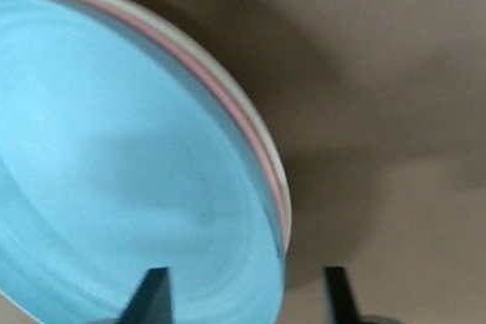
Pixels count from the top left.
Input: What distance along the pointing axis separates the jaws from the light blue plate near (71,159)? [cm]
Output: roughly 6.1 centimeters
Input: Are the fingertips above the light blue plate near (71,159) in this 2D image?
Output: no
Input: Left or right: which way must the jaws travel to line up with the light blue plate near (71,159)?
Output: left
